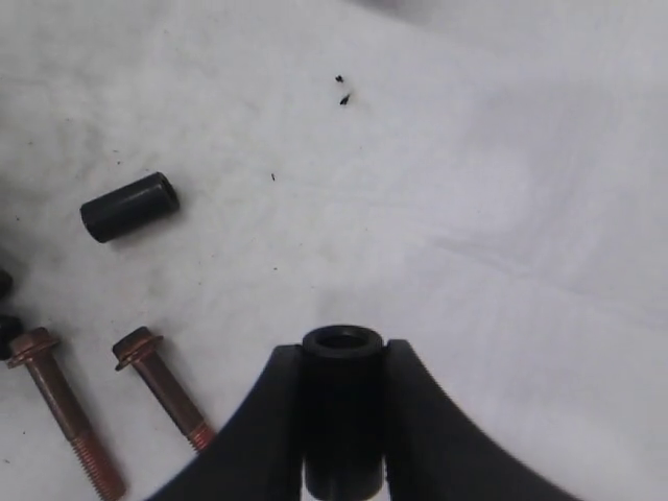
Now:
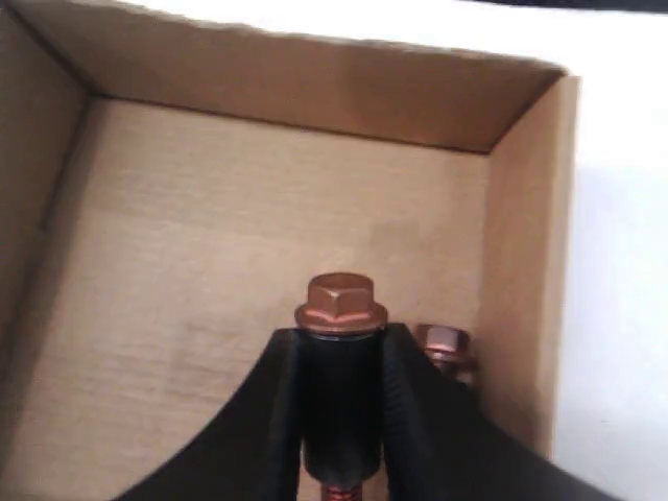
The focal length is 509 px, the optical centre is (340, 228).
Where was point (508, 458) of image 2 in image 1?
on the gripper
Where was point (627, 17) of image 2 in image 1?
out of view
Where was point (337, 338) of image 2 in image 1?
moved
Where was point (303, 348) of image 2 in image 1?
on the gripper
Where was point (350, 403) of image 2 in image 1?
moved
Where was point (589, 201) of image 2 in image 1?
out of view
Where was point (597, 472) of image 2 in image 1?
out of view
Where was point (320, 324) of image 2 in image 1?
moved
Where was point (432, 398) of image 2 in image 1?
on the gripper
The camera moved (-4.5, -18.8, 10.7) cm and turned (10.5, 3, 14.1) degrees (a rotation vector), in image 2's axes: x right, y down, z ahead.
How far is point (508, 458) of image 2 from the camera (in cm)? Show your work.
Same point in image 1: it moves with the camera, so can't triangulate
Depth by eye ≈ 7.3 cm
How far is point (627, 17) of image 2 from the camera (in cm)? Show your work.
Same point in image 1: out of view, so can't triangulate
Depth by eye ≈ 19.4 cm
